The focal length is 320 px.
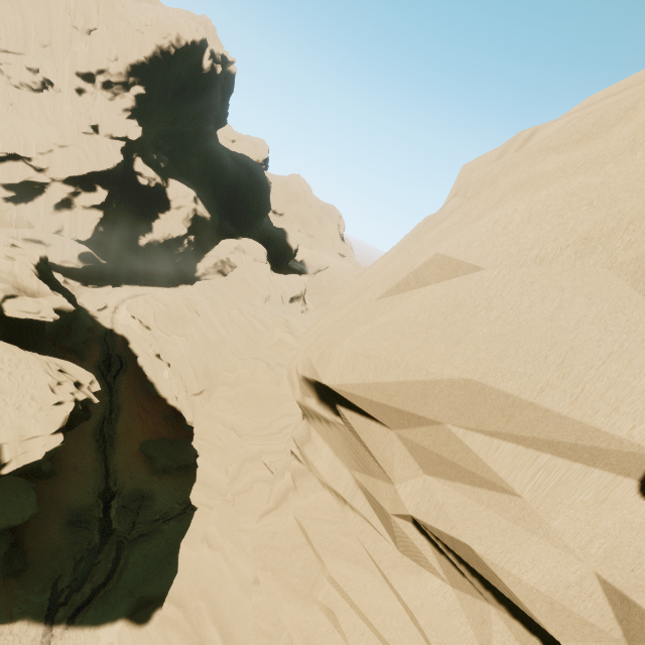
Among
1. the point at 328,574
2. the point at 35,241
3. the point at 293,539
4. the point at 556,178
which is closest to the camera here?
the point at 556,178

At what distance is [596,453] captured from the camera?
2480mm

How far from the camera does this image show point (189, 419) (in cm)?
3616

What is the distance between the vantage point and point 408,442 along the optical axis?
3881mm

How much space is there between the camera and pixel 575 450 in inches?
101

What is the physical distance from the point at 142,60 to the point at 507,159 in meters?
67.6

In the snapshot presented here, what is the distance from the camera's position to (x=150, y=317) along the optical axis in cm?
4525

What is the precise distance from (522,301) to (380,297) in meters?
1.90

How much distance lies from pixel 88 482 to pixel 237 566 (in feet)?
93.0

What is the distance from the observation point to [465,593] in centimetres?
378

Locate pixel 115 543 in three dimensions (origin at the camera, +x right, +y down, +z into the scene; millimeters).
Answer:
(-17710, 18917, 27578)

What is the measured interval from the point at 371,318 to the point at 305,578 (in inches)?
195

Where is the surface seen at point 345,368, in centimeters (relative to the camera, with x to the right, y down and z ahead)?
(30, 61, 428)

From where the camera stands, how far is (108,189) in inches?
1976

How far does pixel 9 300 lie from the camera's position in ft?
63.7

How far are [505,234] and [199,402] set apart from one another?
39.0 meters

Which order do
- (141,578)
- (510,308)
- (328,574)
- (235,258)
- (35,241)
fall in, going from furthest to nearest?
1. (235,258)
2. (35,241)
3. (141,578)
4. (328,574)
5. (510,308)

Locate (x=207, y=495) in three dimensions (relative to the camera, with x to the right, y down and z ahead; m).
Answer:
(-5.19, 7.77, 14.49)

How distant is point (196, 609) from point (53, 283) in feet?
121

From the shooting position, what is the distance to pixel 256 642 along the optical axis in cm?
689

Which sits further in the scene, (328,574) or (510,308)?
(328,574)

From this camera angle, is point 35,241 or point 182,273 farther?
point 182,273
